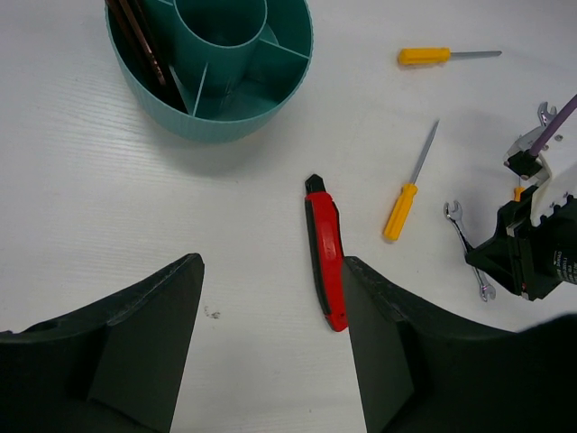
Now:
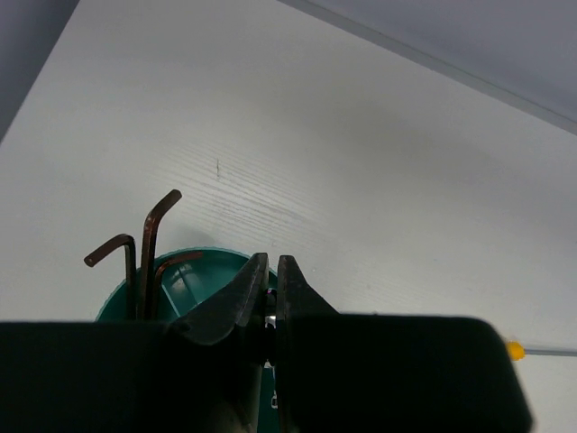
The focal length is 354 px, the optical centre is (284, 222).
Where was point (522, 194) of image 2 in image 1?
out of view
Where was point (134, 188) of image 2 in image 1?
out of view
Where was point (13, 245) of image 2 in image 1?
out of view
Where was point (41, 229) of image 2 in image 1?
out of view
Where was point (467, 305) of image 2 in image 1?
[404, 27]
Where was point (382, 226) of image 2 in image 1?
out of view
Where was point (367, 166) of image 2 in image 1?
out of view
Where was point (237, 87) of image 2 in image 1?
out of view
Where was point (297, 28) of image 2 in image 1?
out of view
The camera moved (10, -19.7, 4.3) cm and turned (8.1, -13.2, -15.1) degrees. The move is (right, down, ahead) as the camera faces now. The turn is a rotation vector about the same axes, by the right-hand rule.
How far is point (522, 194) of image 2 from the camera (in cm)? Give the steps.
In image 1: out of view, so can't triangulate
Depth ~ 35.9 cm
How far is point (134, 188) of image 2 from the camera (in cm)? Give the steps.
In image 1: out of view, so can't triangulate
Depth ~ 32.8 cm
